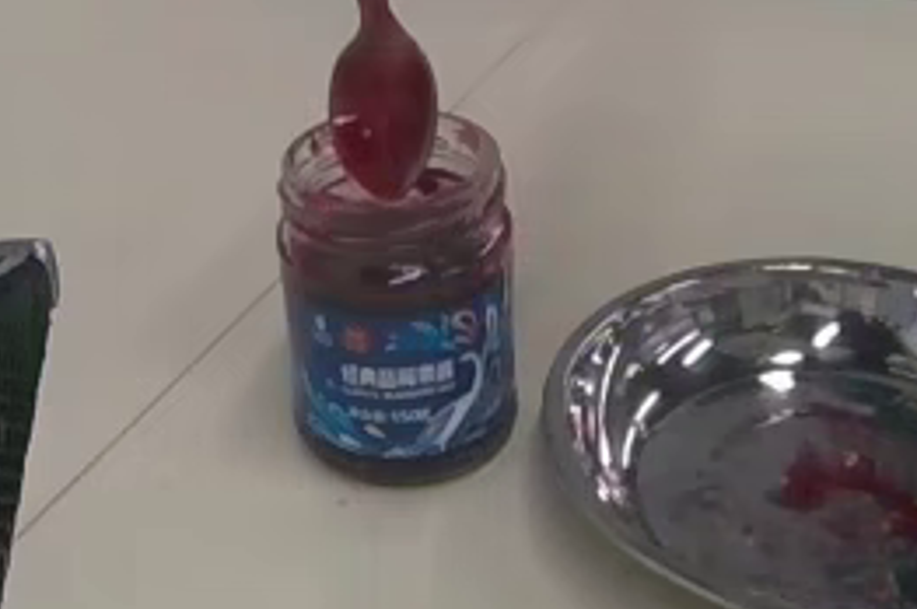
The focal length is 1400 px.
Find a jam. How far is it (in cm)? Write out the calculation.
Location: (397, 285)
Edge pixels: (287, 305), (510, 296)
Span in pixels = √((510 − 287)² + (305 − 296)²) = 223 px
Physical span ≈ 5.4 cm
Depth = focal length × physical span / span in pixels = 1400 × 5.4 / 223 = 33.9 cm
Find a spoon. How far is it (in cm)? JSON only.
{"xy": [383, 82], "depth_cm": 30.8}
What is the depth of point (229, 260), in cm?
45.9
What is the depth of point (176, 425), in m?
0.380
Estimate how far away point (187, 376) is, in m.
0.400
